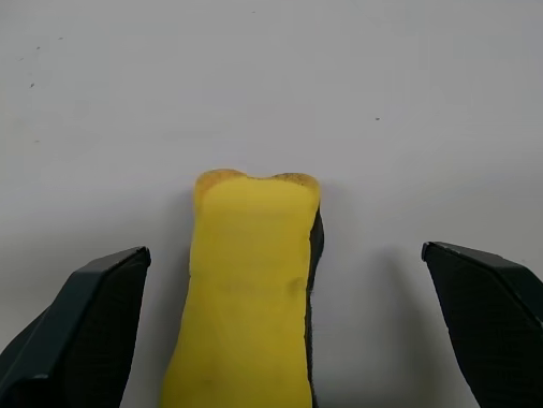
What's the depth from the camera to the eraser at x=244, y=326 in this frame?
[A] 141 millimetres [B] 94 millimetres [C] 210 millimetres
[B] 94 millimetres

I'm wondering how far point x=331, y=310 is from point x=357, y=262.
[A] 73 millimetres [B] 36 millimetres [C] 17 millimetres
[C] 17 millimetres

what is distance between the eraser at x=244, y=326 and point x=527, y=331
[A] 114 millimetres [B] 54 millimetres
[B] 54 millimetres

